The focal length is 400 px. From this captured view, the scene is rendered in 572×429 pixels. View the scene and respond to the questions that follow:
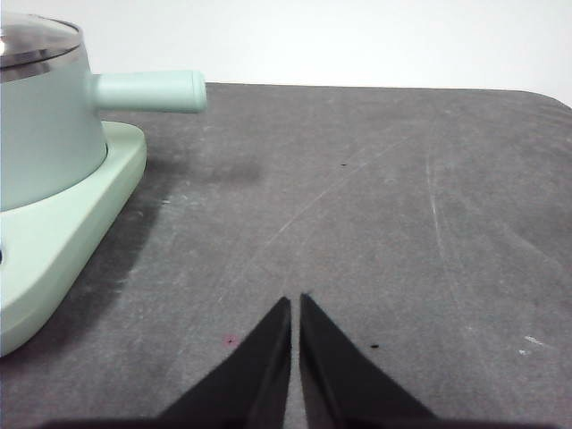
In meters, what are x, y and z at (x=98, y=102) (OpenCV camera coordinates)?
(-0.142, -0.081, 0.296)

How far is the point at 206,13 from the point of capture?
63.7 centimetres

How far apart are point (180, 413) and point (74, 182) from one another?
10.51 inches

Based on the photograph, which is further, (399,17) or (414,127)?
(399,17)

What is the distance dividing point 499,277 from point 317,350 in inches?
10.58

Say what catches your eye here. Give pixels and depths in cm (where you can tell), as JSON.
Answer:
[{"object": "lid", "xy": [35, 40]}, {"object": "side handle", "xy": [147, 90], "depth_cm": 29.7}, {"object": "steamer", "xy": [40, 134], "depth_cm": 25.8}]

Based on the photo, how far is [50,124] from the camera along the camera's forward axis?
0.262 meters

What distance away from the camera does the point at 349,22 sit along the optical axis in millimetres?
648

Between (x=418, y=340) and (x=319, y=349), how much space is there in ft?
0.626

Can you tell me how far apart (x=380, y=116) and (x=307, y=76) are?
0.577ft

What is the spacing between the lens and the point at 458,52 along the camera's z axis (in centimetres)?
67.6

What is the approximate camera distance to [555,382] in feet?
0.772

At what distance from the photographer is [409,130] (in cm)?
54.7

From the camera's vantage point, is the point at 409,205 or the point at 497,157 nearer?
the point at 409,205

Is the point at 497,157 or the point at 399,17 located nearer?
the point at 497,157

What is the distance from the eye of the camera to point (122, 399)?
8.53 inches

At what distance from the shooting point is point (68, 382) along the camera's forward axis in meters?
0.223

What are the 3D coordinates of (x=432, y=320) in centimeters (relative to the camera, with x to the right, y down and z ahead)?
(9.3, 7.2, 27.2)
